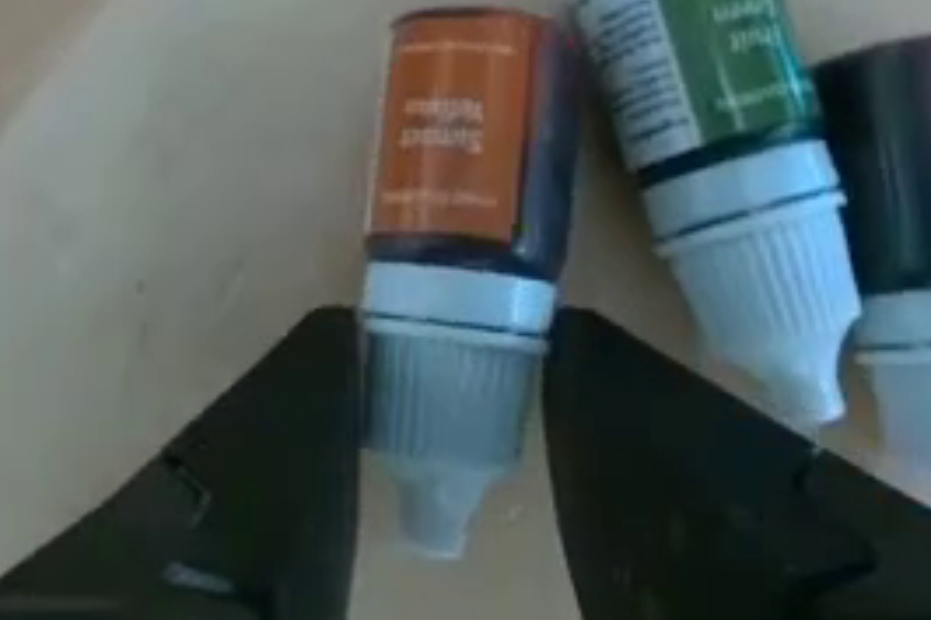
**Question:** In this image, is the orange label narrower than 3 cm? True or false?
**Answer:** true

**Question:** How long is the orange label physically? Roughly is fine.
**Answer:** 2 cm

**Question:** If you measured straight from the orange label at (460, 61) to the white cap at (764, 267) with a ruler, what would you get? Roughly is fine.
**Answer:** 3 cm

